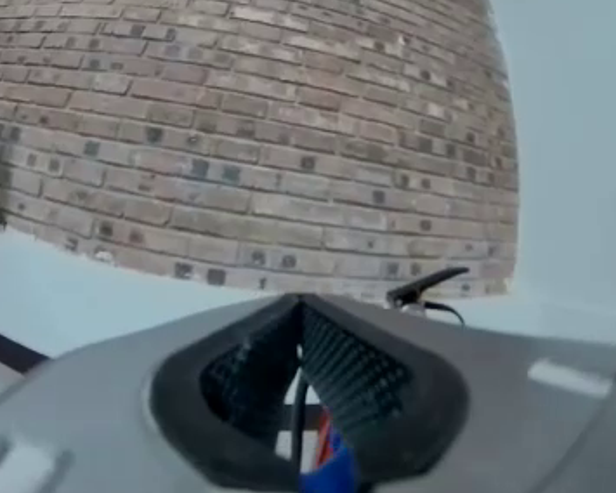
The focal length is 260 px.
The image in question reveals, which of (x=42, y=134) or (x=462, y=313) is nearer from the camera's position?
(x=42, y=134)

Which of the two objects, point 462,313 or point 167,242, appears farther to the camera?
point 462,313

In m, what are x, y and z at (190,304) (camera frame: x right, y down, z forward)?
(-0.247, 0.134, 0.545)

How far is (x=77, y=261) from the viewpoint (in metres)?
0.474

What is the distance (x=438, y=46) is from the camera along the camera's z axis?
2.108 feet

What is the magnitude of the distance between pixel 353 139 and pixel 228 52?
387 mm

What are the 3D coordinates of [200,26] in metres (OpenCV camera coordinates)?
(-0.272, -0.539, 0.467)

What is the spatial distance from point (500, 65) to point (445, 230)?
2.349ft

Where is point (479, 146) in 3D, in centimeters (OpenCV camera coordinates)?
(55.3, -28.2, 71.4)

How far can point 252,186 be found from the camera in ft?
1.838

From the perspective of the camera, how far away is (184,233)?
53.7 centimetres

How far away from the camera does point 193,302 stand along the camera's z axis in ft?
1.795

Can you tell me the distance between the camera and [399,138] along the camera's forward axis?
637 millimetres

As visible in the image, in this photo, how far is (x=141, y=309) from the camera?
0.515 metres

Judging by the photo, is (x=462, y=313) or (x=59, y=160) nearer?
(x=59, y=160)

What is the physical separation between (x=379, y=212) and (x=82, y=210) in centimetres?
70.5

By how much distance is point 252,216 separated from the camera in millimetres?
569

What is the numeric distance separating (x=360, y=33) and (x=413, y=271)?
680mm

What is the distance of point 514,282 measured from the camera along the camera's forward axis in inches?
31.64

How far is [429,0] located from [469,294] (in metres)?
1.000

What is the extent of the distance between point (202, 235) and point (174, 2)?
628mm
